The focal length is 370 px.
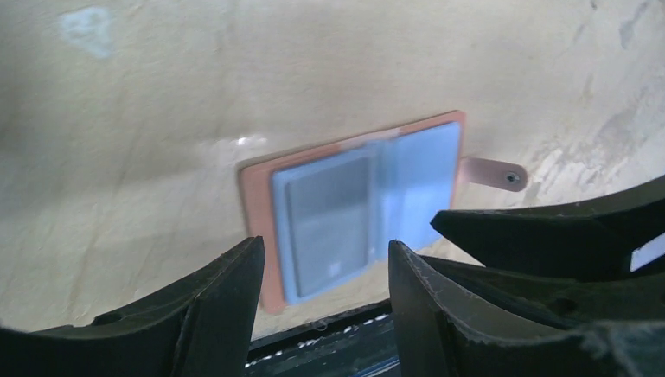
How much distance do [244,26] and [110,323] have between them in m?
0.133

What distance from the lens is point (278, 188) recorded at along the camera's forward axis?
0.201 meters

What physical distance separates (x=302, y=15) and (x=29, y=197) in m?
0.136

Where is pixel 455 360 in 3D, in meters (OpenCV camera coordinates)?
(0.021, 0.030, 0.064)

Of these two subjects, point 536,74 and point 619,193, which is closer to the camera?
point 619,193

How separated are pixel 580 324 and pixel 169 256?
0.180m

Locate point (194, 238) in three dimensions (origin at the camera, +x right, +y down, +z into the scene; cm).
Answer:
(-7.1, 2.5, 19.3)

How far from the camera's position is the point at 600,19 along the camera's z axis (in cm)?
29.8

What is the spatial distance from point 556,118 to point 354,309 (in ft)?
0.808

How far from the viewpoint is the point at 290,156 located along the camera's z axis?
0.200m

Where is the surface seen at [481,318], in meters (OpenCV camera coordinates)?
(0.029, 0.026, 0.072)

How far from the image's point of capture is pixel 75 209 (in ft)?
0.519

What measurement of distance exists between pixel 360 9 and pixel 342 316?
8.42 inches

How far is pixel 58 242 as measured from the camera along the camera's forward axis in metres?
0.160

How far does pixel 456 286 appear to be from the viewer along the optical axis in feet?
0.314

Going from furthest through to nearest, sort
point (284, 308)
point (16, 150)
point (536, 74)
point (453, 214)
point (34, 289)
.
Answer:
1. point (536, 74)
2. point (284, 308)
3. point (453, 214)
4. point (34, 289)
5. point (16, 150)

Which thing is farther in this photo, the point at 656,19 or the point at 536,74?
the point at 656,19

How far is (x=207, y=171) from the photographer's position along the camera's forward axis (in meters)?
0.181

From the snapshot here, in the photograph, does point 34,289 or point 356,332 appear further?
point 356,332

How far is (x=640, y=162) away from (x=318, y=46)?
0.530m

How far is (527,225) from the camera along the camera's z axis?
0.588ft

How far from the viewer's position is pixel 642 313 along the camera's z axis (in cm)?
11.1

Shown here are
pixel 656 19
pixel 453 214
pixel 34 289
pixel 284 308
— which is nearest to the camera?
pixel 34 289
